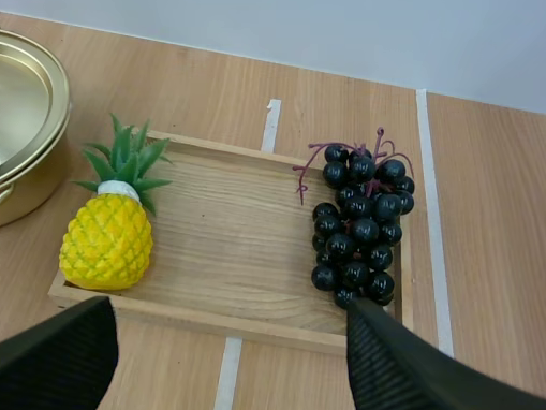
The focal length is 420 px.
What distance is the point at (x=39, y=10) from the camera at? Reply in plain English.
From the viewpoint of this photo, the point at (x=39, y=10) is 456 millimetres away.

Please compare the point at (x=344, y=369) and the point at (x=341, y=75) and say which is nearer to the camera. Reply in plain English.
Looking at the point at (x=344, y=369) and the point at (x=341, y=75), what sits nearer the lens is the point at (x=344, y=369).

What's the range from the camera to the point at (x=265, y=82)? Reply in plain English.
The distance from the camera to the point at (x=265, y=82) is 455 millimetres.

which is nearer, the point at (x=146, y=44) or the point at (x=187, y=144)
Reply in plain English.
Between the point at (x=187, y=144) and the point at (x=146, y=44), the nearer to the camera turns out to be the point at (x=187, y=144).

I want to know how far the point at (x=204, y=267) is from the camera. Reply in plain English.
From where the picture was taken, the point at (x=204, y=267) is about 328 millimetres away.

